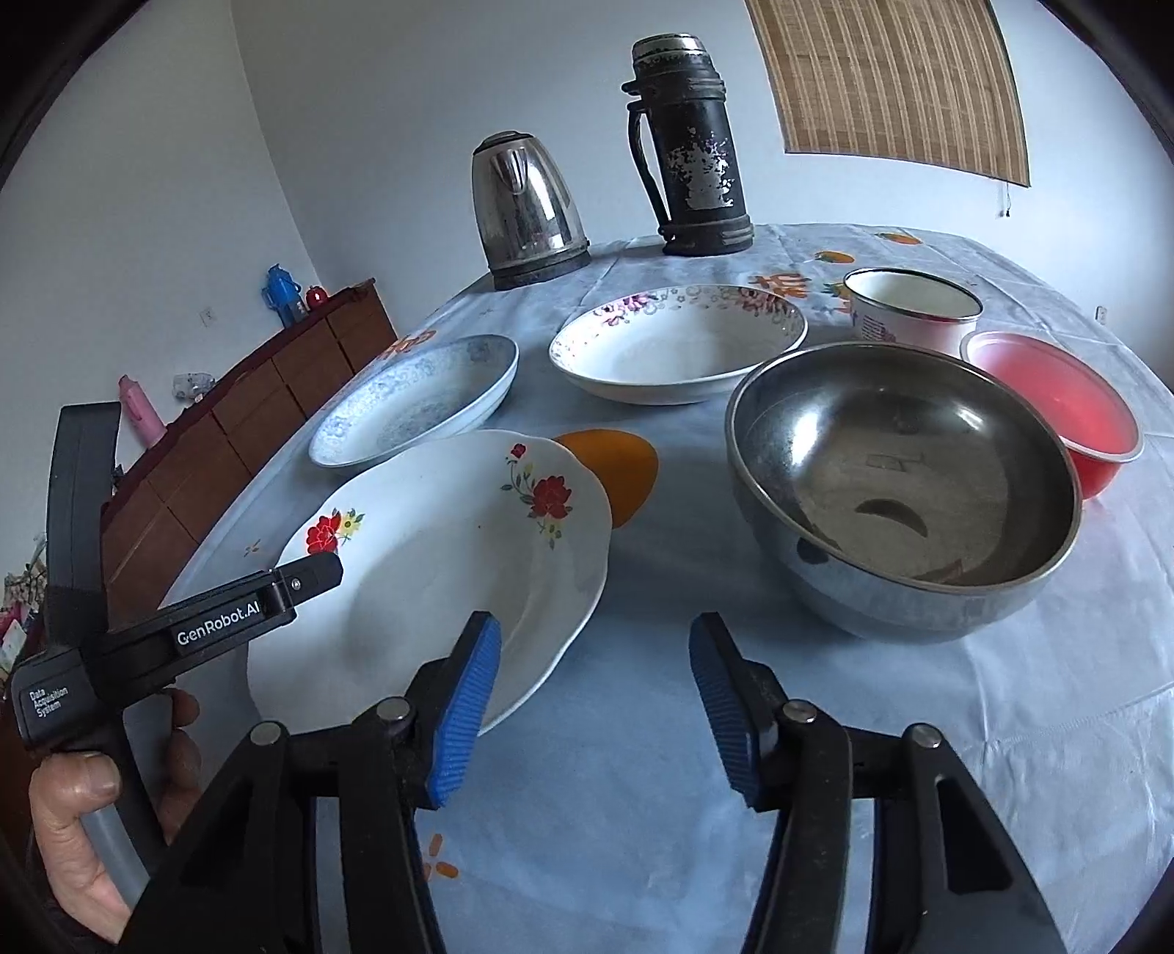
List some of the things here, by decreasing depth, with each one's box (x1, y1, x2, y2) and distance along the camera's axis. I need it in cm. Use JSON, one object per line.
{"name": "blue thermos", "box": [261, 264, 308, 327], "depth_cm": 184.6}
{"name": "silver electric kettle", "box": [472, 131, 590, 290], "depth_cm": 56.4}
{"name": "white shallow bowl", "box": [309, 335, 519, 467], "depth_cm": 35.8}
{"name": "white shallow bowl", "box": [549, 285, 807, 405], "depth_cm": 31.9}
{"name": "white shallow bowl", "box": [843, 269, 982, 357], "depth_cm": 25.5}
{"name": "white floral plate", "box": [248, 430, 612, 733], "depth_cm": 20.8}
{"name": "stainless steel bowl", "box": [726, 343, 1081, 641], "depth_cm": 14.7}

